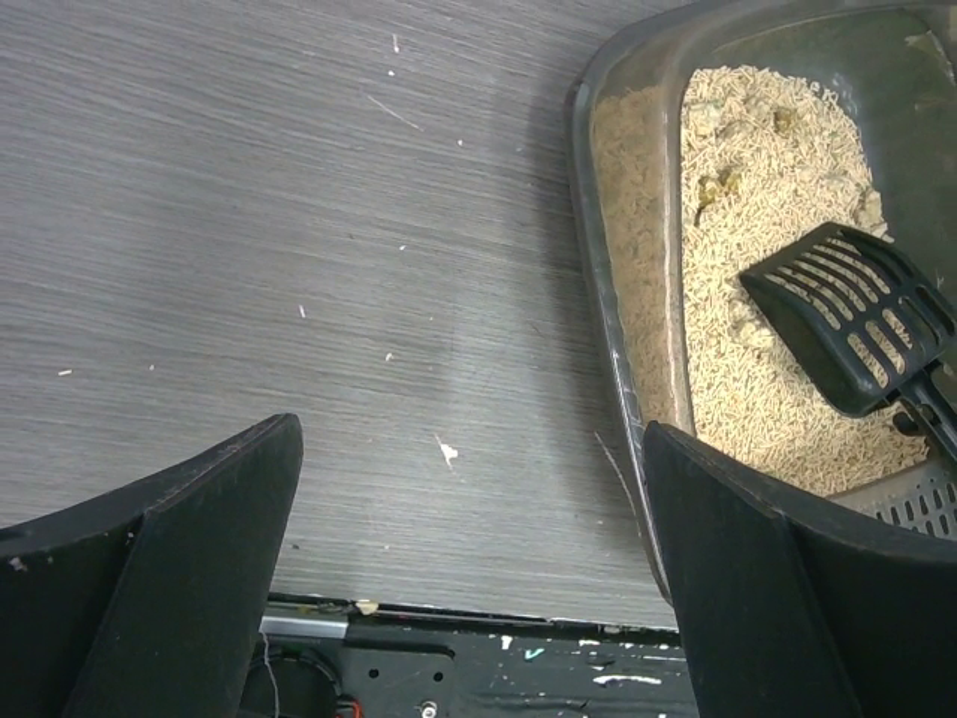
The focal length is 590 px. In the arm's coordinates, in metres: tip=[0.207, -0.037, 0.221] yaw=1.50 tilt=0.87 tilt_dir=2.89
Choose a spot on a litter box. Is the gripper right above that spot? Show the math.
Litter box: pixel (885, 56)
Where the gripper would land: (401, 378)
Offset right in the image ≈ 0.294 m
Offset up in the image ≈ 0.204 m
Image right, in the arm's axes = (cos(yaw), sin(yaw)) = (cos(1.50), sin(1.50)) = (0.071, 0.997)
Image up, in the arm's axes = (-sin(yaw), cos(yaw)) = (-0.997, 0.071)
Move = offset right × image right + offset up × image up = 0.294 × (0.071, 0.997) + 0.204 × (-0.997, 0.071) = (-0.183, 0.308) m
Target = tip + move = (0.207, -0.037) + (-0.183, 0.308) = (0.024, 0.271) m
Length of the move = √((-0.183)² + 0.308²) = 0.358 m
Lined up (within 0.02 m)? 0.358 ≥ 0.02, so no
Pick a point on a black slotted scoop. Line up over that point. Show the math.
Black slotted scoop: pixel (862, 320)
Where the gripper would land: (401, 378)
Offset right in the image ≈ 0.259 m
Offset up in the image ≈ 0.038 m
Image right, in the arm's axes = (cos(yaw), sin(yaw)) = (cos(1.50), sin(1.50)) = (0.071, 0.997)
Image up, in the arm's axes = (-sin(yaw), cos(yaw)) = (-0.997, 0.071)
Move = offset right × image right + offset up × image up = 0.259 × (0.071, 0.997) + 0.038 × (-0.997, 0.071) = (-0.019, 0.261) m
Target = tip + move = (0.207, -0.037) + (-0.019, 0.261) = (0.188, 0.224) m
Length of the move = √((-0.019)² + 0.261²) = 0.262 m
Lined up before moving (within 0.02 m)? 0.262 ≥ 0.02, so no
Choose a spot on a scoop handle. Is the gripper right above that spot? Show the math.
Scoop handle: pixel (932, 412)
Where the gripper would land: (401, 378)
Offset right in the image ≈ 0.316 m
Offset up in the image ≈ -0.017 m
Image right, in the arm's axes = (cos(yaw), sin(yaw)) = (cos(1.50), sin(1.50)) = (0.071, 0.997)
Image up, in the arm's axes = (-sin(yaw), cos(yaw)) = (-0.997, 0.071)
Move = offset right × image right + offset up × image up = 0.316 × (0.071, 0.997) + (-0.017) × (-0.997, 0.071) = (0.039, 0.314) m
Target = tip + move = (0.207, -0.037) + (0.039, 0.314) = (0.246, 0.277) m
Length of the move = √(0.039² + 0.314²) = 0.316 m
Lined up (within 0.02 m)? 0.316 ≥ 0.02, so no
